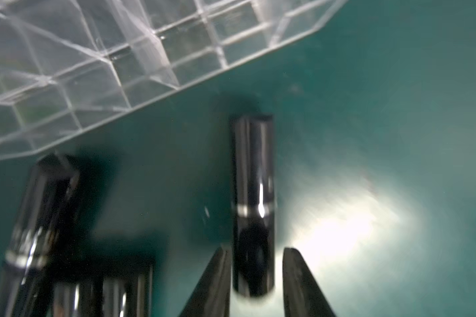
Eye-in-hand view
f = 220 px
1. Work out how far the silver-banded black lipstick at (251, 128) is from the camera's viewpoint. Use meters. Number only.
0.09
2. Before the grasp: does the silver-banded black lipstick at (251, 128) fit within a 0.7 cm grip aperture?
no
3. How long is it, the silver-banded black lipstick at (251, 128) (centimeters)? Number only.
7
